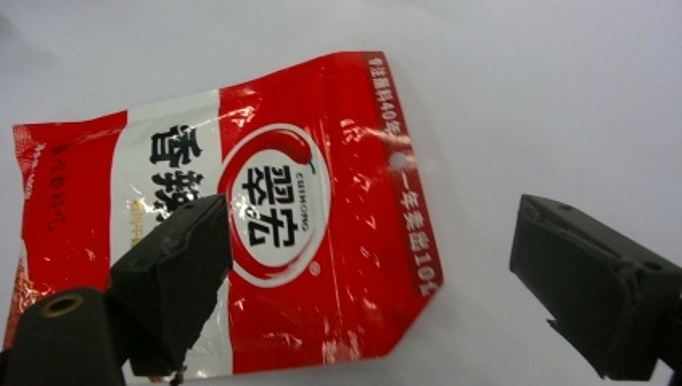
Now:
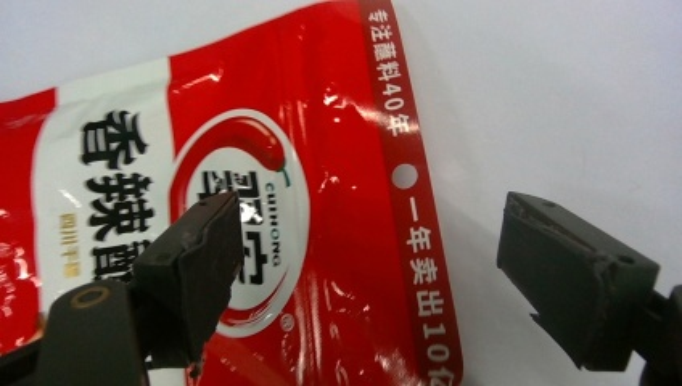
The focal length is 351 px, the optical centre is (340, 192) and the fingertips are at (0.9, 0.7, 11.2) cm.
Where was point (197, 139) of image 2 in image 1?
[241, 145]
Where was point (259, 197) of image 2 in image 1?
[291, 183]
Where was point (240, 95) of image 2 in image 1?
[276, 115]
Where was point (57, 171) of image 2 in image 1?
[130, 168]
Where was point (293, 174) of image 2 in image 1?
[318, 166]
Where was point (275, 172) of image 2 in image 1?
[304, 165]
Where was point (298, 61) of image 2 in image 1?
[320, 92]
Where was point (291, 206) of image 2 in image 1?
[317, 189]
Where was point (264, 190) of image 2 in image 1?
[295, 178]
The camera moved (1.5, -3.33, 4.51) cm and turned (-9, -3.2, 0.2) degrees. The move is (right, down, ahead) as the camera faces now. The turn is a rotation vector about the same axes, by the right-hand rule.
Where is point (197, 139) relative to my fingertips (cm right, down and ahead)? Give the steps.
Same point in image 1: (241, 145)
Lens distortion: small
Without the rotation = (241, 145) rotated by (9, 3.2, -0.2) degrees = (259, 89)
Parallax in x = 259 − 197 = 62 px
Pixels from centre = 259 − 340 = -81 px
Depth = (focal length × move right − pixels from centre × move ahead) ÷ parallax = (351 × 1.5 − (-81) × 4.51) ÷ 62 = (526.5 − (-365.31)) ÷ 62 = 891.81 ÷ 62 = 14.4 cm
Right of the camera = (x − centre x) × depth ÷ focal length = (197 − 340) × 14.4 ÷ 351 = -5.9 cm
Down from the camera = (y − centre y) × depth ÷ focal length = (139 − 192) × 14.4 ÷ 351 = -2.2 cm
From the fingertips = (right, down, depth) − fingertips = (-5.9, -2.2, 14.4) − (0.9, 0.7, 11.2) = (-6.8, -2.9, 3.2) cm
Would closing now pinch that exact spot? no
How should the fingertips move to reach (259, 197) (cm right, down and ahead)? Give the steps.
Same point in image 1: (291, 183)
Lens distortion: small
Without the rotation = (291, 183) rotated by (9, 3.2, -0.2) degrees = (310, 128)
Parallax in y = 128 − 197 = -69 px
Pixels from centre = 128 − 192 = -64 px
Depth = (focal length × move down − pixels from centre × move ahead) ÷ parallax = (351 × (-3.33) − (-64) × 4.51) ÷ (-69) = (-1168.83 − (-288.64)) ÷ (-69) = -880.19 ÷ (-69) = 12.8 cm
Right of the camera = (x − centre x) × depth ÷ focal length = (259 − 340) × 12.8 ÷ 351 = -3.0 cm
Down from the camera = (y − centre y) × depth ÷ focal length = (197 − 192) × 12.8 ÷ 351 = 0.2 cm
From the fingertips = (right, down, depth) − fingertips = (-3.0, 0.2, 12.8) − (0.9, 0.7, 11.2) = (-3.9, -0.5, 1.6) cm
Would closing now pinch that exact spot? no
